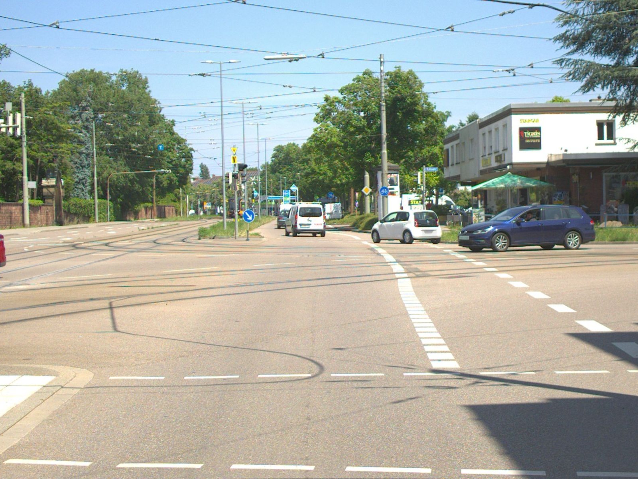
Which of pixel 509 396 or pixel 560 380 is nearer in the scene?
pixel 509 396

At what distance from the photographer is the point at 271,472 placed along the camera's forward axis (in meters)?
8.03

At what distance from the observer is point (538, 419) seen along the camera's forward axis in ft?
32.5

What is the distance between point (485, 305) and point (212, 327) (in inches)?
201

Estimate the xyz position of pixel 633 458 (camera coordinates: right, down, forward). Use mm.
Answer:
(1943, 1346, 8433)

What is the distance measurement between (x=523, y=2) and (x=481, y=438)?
65.2 ft

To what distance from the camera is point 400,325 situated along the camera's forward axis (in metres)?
17.3

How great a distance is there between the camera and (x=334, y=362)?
13443 millimetres

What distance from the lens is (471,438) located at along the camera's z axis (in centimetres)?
921

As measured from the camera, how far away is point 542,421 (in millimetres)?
9857

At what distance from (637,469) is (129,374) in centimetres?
575

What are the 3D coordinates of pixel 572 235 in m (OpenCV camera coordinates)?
(8.06, -0.13, 43.38)

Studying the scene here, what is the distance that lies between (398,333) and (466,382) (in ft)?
14.5

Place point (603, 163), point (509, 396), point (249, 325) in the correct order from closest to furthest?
point (509, 396) → point (249, 325) → point (603, 163)

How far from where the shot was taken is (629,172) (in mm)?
73665

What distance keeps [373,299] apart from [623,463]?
13880 mm

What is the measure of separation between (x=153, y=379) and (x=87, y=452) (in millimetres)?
3559

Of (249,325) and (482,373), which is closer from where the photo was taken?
(482,373)

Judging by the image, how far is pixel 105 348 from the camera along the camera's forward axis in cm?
1490

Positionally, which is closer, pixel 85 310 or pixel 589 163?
pixel 85 310

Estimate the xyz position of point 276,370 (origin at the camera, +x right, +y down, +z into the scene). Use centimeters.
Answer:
(-40, 121, 1278)

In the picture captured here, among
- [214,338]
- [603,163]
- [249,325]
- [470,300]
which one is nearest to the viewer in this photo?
[214,338]

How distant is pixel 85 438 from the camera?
30.2 ft
